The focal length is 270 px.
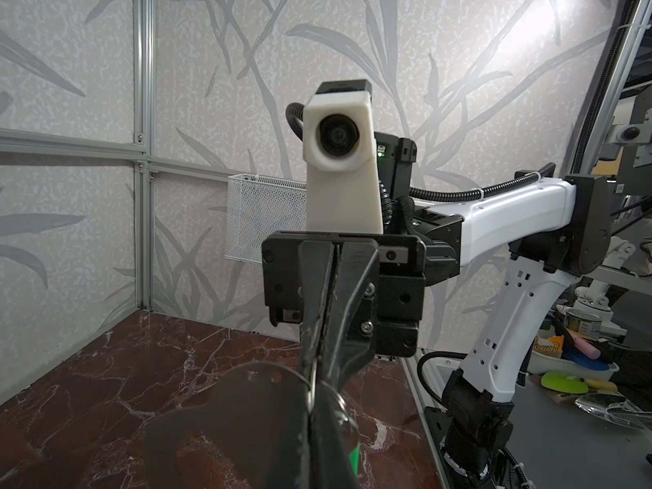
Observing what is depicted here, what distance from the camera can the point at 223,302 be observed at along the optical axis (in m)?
0.78

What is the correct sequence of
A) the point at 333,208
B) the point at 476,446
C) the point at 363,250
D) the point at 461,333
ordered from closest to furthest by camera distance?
the point at 363,250 → the point at 333,208 → the point at 476,446 → the point at 461,333

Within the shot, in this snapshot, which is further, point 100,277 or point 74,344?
point 100,277

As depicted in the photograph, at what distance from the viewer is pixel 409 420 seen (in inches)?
21.42

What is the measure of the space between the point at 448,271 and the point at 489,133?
54.2cm

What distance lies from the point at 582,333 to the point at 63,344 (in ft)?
4.13

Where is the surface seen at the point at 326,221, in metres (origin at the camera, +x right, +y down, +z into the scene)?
(0.000, -0.014, 0.181)

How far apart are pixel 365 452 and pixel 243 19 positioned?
865mm

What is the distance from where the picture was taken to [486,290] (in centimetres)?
74.8

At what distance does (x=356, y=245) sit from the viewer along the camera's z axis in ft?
0.51

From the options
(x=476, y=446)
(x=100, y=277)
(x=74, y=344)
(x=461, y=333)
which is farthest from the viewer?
(x=461, y=333)

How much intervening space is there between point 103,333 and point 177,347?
171 mm

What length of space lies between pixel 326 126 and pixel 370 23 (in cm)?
64.2

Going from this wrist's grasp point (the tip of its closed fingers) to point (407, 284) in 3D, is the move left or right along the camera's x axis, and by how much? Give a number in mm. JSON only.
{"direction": "right", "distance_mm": 54}

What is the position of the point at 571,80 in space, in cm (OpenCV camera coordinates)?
(53.9, -33.9, 63.1)

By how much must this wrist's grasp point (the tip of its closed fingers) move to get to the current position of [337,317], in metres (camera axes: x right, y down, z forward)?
(0.010, -0.022, 0.021)

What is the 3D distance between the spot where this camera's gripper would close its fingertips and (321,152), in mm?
103

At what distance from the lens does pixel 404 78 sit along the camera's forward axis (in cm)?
63.9

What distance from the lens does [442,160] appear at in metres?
0.68

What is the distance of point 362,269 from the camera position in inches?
5.46

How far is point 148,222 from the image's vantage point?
0.72 metres

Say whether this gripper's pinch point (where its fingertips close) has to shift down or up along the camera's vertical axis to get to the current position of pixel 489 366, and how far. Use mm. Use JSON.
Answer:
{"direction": "down", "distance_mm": 115}

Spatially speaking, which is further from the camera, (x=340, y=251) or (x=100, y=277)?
(x=100, y=277)

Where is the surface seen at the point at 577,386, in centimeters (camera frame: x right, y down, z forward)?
(61.1, 32.3, 70.1)

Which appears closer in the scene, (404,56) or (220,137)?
(404,56)

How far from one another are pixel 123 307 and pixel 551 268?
90.9 cm

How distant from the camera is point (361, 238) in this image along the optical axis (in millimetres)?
164
